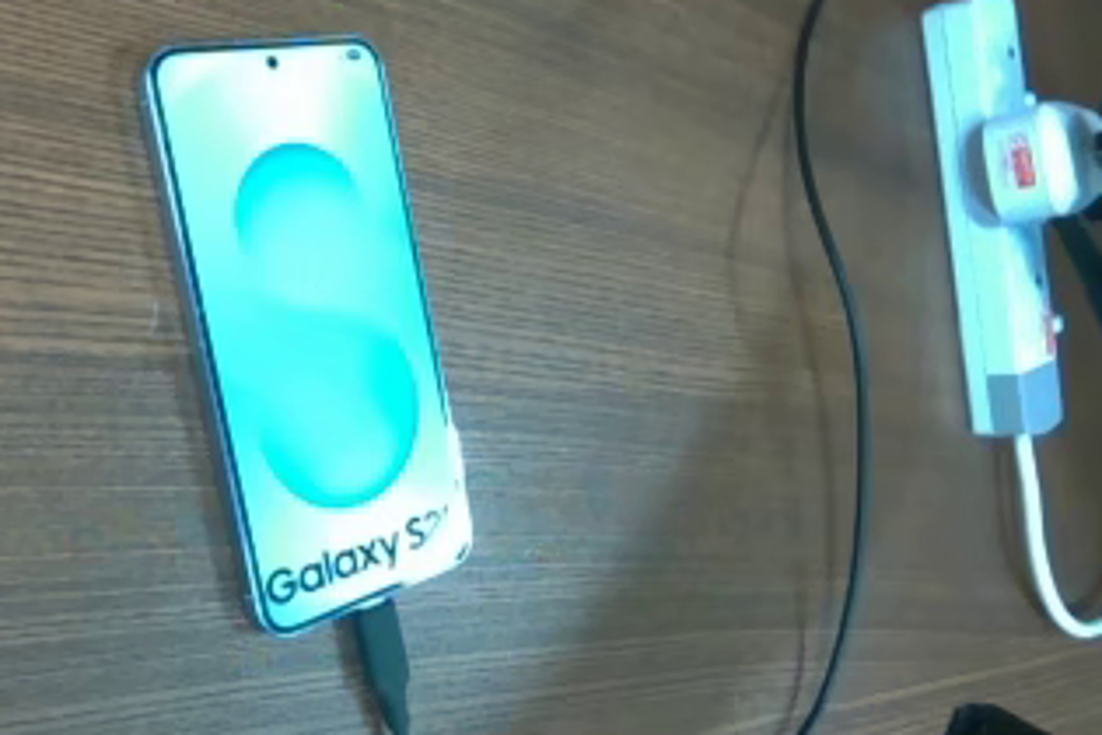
**How long is the phone?
1: 0.283 meters
2: 0.144 meters**
2: 0.144 meters

**I want to know how far the phone is from the camera.
1: 0.283 meters
2: 0.134 meters**
1: 0.283 meters

